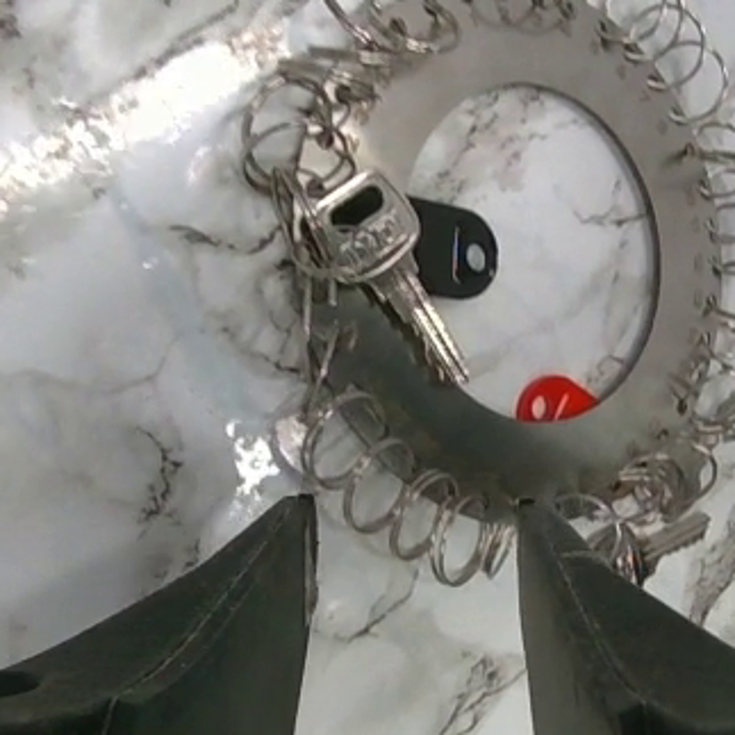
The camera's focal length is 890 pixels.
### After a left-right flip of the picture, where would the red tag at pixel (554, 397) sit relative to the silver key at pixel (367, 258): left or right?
left

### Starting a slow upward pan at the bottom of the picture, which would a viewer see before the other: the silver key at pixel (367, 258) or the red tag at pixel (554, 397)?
the red tag

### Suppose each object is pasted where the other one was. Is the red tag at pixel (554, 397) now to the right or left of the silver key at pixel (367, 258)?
left

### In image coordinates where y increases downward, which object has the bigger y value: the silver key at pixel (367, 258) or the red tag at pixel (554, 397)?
the red tag

